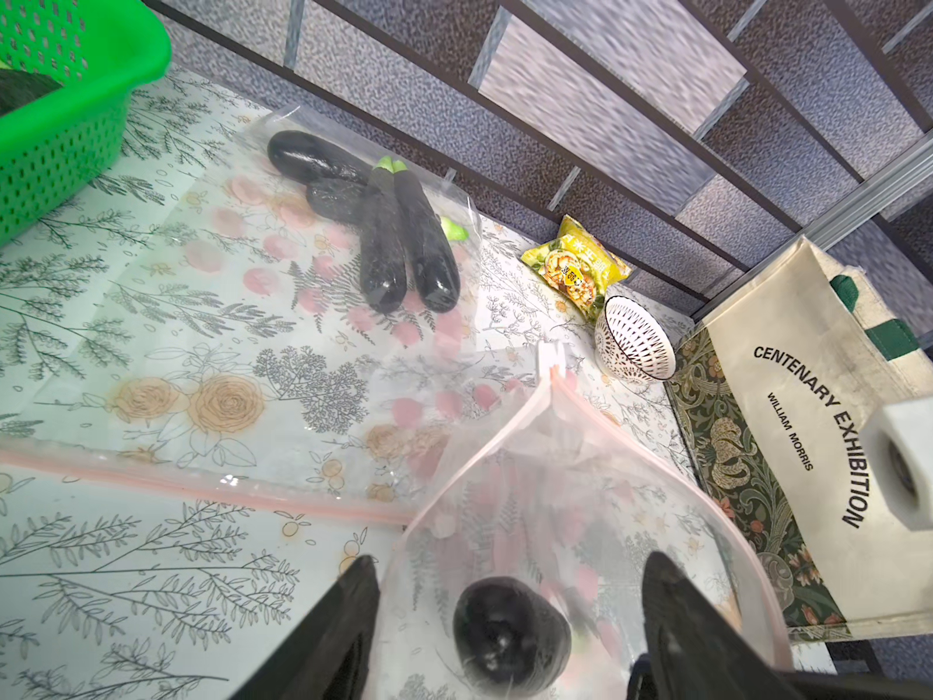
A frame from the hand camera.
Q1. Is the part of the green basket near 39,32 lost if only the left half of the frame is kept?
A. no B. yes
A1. A.

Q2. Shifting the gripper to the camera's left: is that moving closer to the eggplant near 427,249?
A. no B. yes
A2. B.

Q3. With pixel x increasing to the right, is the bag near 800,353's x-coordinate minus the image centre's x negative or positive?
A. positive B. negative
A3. A.

